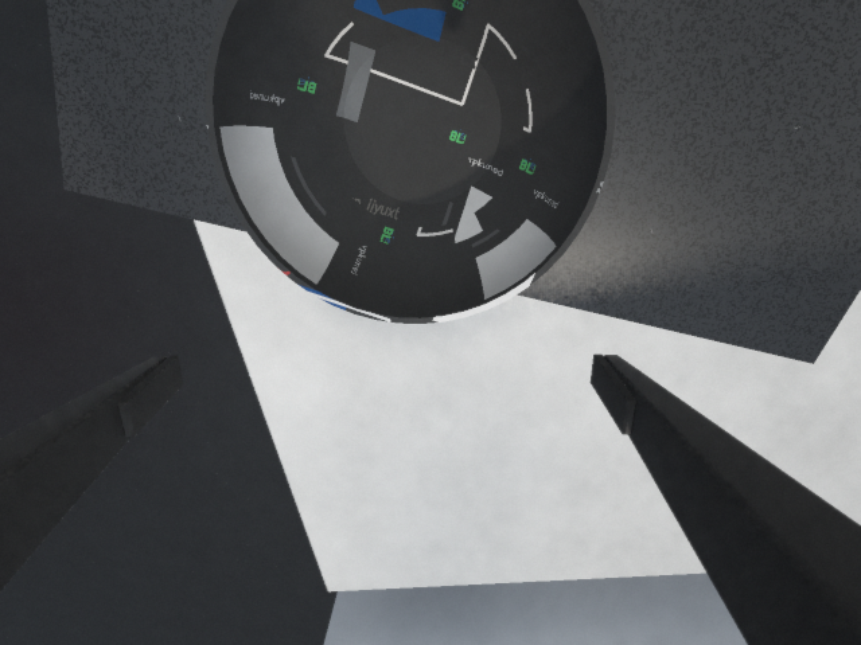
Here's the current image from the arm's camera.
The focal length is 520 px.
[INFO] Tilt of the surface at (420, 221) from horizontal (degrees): 45
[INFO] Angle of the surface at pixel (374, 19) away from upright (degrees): 42
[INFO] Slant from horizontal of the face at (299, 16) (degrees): 63
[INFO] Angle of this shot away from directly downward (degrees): 26
